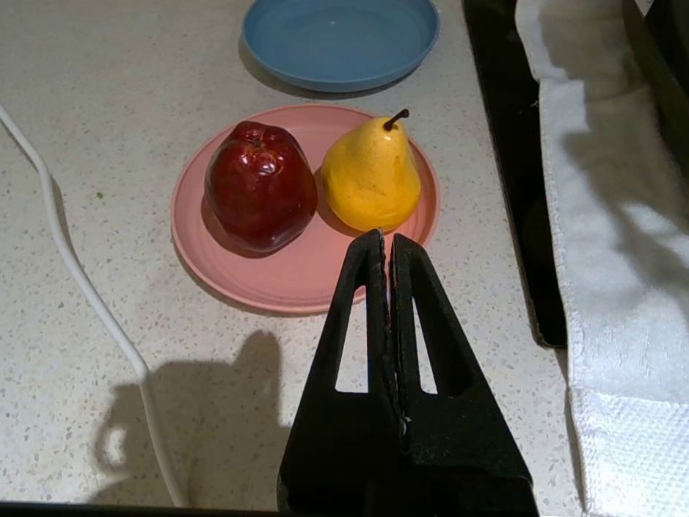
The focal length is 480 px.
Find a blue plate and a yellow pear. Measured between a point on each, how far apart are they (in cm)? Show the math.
Blue plate: pixel (340, 37), depth ~ 50.8 cm
Yellow pear: pixel (370, 176), depth ~ 31.5 cm
Offset in the image plane ~ 18.7 cm
Depth offset = 50.8 - 31.5 = 19.3 cm
Total distance = sqrt(offset in the image plane**2 + depth offset**2) = sqrt(18.7**2 + 19.3**2) = 26.9 cm
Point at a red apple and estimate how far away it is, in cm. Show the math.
Pixel: (260, 186)
Opposite edges: (229, 135), (288, 243)
Size in pixels = sqrt((288 - 229)**2 + (243 - 135)**2) = 123 px
Actual size ~ 8.2 cm
Depth = focal length * actual size / size in pixels = 480 * 8.2 / 123 = 32.0 cm
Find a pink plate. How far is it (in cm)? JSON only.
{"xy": [296, 282], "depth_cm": 34.4}
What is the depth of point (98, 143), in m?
0.43
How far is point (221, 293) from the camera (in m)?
0.35
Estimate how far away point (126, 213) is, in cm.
38.5
